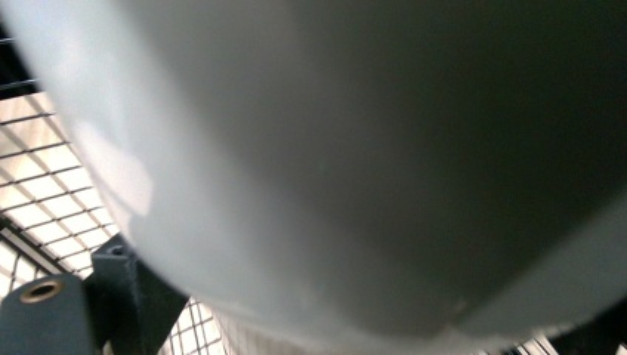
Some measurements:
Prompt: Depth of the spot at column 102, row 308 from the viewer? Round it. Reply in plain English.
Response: Looking through the camera, the spot at column 102, row 308 is about 6 cm away.

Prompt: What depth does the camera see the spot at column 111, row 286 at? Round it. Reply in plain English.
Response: Looking through the camera, the spot at column 111, row 286 is about 6 cm away.

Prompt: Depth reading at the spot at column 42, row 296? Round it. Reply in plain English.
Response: In this image, the depth of the spot at column 42, row 296 is roughly 6 cm.

